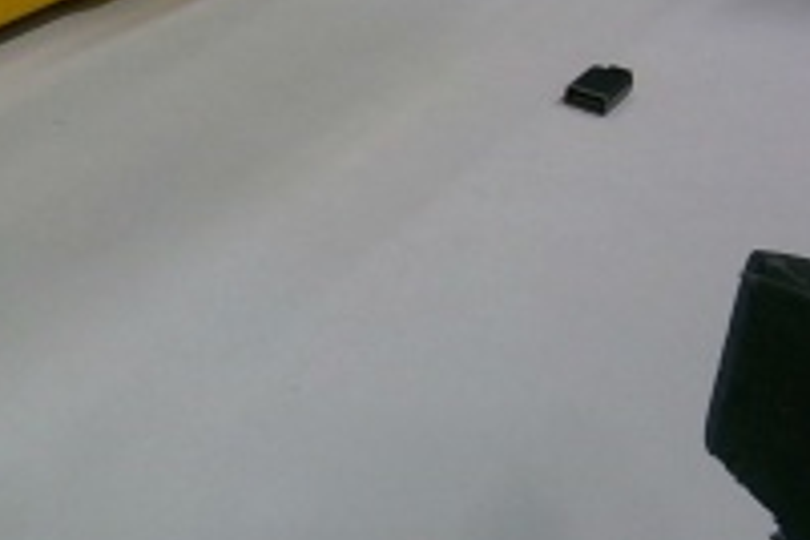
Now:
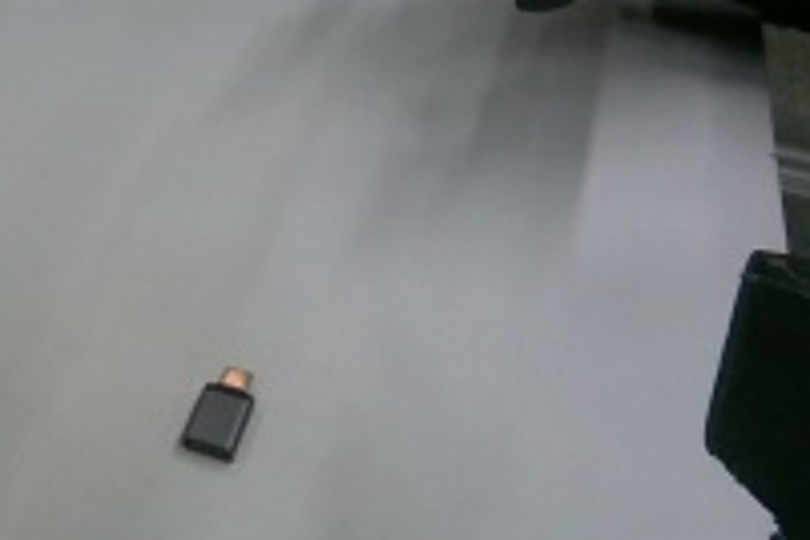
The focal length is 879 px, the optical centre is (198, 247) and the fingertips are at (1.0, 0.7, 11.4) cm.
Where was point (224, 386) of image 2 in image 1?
[607, 69]
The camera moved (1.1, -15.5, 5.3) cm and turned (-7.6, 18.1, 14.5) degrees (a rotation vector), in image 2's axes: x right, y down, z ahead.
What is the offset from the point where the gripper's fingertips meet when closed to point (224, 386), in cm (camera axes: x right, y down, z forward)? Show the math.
Same point in image 1: (607, 69)
Lens distortion: small
With the camera's turn undone = (607, 69) rotated by (7.6, -18.1, -14.5) degrees = (248, -96)
Shift in y = -96 - 386 = -482 px
Pixels from centre = -96 - 247 = -343 px
Depth = (focal length × move down - pixels from centre × move ahead) / shift = (879 × (-15.5) - (-343) × 5.3) / (-482) = (-13624.5 - (-1817.9)) / (-482) = -11806.6 / (-482) = 24.5 cm
Right of the camera = (x - centre x) × depth / focal length = (224 - 198) × 24.5 / 879 = 0.7 cm
Down from the camera = (y - centre y) × depth / focal length = (386 - 247) × 24.5 / 879 = 3.9 cm
Offset = (right, down, depth) - fingertips = (0.7, 3.9, 24.5) - (1.0, 0.7, 11.4) = (-0.3, 3.2, 13.1) cm
Between the fingers? no
